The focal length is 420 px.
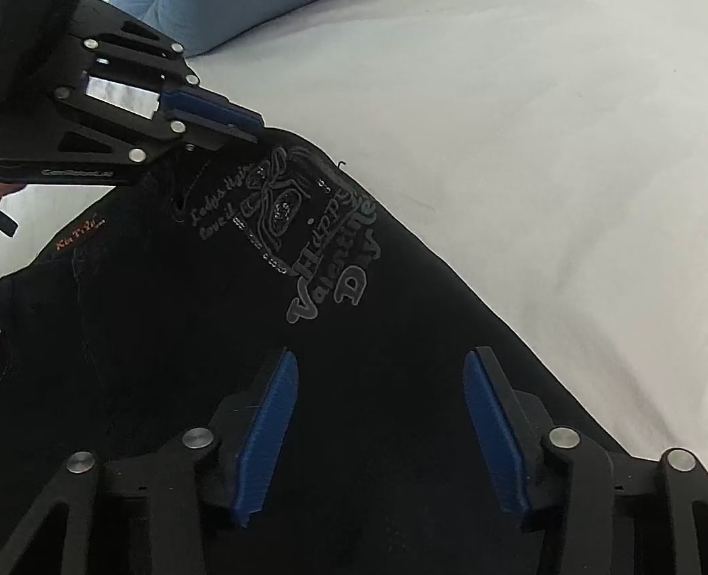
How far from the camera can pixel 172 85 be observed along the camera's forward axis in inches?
8.45

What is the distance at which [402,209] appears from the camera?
0.320m

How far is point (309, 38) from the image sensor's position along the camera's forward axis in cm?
48.5

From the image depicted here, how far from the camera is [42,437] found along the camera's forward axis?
0.233 meters

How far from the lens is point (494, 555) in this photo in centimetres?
17.2

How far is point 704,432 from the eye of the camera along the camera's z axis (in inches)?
7.81
